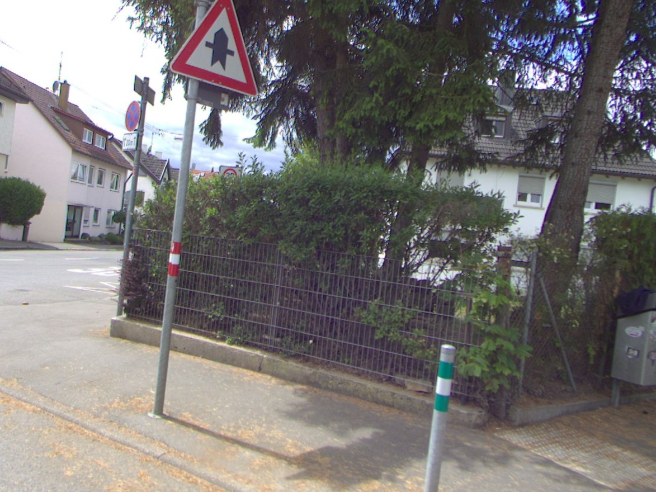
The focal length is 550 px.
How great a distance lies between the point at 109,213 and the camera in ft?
135

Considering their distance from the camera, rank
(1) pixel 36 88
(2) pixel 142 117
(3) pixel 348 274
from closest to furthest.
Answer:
(3) pixel 348 274
(2) pixel 142 117
(1) pixel 36 88

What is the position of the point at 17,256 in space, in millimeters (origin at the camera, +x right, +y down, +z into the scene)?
(-11532, 394, 19284)

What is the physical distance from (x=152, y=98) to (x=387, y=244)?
14.2 ft

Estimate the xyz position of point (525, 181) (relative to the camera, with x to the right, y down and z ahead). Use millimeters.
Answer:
(9158, -2916, 27245)

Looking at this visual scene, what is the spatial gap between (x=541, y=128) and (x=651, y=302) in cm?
366

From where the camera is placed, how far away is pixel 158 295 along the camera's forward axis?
6.29 metres

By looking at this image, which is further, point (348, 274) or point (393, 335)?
point (348, 274)

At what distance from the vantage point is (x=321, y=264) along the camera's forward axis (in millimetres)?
5603

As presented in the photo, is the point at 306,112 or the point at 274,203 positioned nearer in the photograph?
the point at 274,203

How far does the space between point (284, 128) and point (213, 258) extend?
5714mm

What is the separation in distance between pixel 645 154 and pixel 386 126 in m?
4.81

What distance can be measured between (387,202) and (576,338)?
2.30 metres

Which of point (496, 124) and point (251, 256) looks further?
point (496, 124)

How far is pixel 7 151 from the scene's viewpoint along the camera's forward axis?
2698cm

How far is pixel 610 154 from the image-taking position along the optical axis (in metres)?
8.68

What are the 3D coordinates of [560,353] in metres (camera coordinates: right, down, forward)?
(2.10, 0.94, 5.41)

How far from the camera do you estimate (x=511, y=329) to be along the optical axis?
4738 millimetres

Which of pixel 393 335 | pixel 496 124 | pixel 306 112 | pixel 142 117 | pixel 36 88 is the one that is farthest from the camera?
pixel 36 88

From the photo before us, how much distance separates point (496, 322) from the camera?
4782 millimetres

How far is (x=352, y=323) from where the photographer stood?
17.5 feet

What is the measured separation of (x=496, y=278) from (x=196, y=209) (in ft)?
10.8

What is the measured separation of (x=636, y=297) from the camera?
5.64 meters
